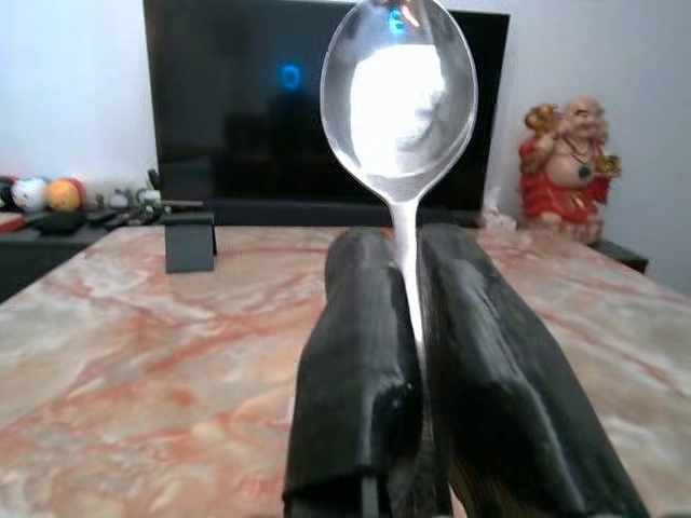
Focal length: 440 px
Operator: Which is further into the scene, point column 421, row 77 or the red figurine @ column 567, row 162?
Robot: the red figurine @ column 567, row 162
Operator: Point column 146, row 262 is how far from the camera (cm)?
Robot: 64.9 cm
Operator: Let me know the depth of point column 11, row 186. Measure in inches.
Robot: 58.9 in
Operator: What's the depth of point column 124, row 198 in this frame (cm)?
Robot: 154.7 cm
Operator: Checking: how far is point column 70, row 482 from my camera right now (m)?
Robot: 0.269 m
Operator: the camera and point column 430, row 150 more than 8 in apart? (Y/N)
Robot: N
